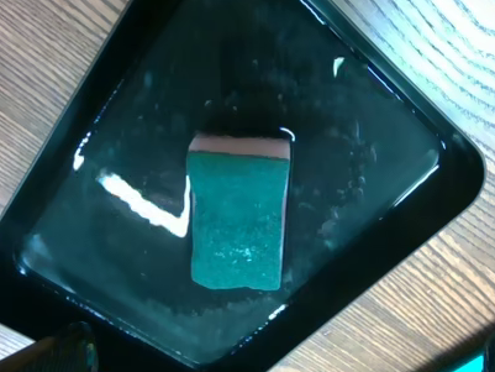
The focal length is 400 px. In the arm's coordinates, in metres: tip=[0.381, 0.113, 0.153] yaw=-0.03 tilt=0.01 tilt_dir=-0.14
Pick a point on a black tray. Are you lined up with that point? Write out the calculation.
Black tray: pixel (235, 58)
Where the gripper would land: (287, 157)
Error right in the image ≈ -0.028 m
Error up in the image ≈ 0.047 m
Image right, in the arm's axes = (cos(yaw), sin(yaw)) = (cos(-0.03), sin(-0.03)) = (1.000, -0.030)
Image up, in the arm's axes = (-sin(yaw), cos(yaw)) = (0.030, 1.000)
Move = error right · image right + error up · image up = -0.028 · (1.000, -0.030) + 0.047 · (0.030, 1.000) = (-0.027, 0.048) m
New position = tip + move = (0.381, 0.113) + (-0.027, 0.048) = (0.354, 0.161) m
Length of the move = √((-0.027)² + 0.048²) = 0.055 m
Lined up (within 0.02 m)? 0.055 ≥ 0.02, so no
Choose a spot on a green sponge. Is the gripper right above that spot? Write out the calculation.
Green sponge: pixel (237, 166)
Where the gripper would land: (287, 157)
Error right in the image ≈ -0.026 m
Error up in the image ≈ -0.003 m
Image right, in the arm's axes = (cos(yaw), sin(yaw)) = (cos(-0.03), sin(-0.03)) = (1.000, -0.030)
Image up, in the arm's axes = (-sin(yaw), cos(yaw)) = (0.030, 1.000)
Move = error right · image right + error up · image up = -0.026 · (1.000, -0.030) + (-0.003) · (0.030, 1.000) = (-0.026, -0.002) m
New position = tip + move = (0.381, 0.113) + (-0.026, -0.002) = (0.355, 0.111) m
Length of the move = √((-0.026)² + (-0.002)²) = 0.026 m
Lined up (within 0.02 m)? 0.026 ≥ 0.02, so no
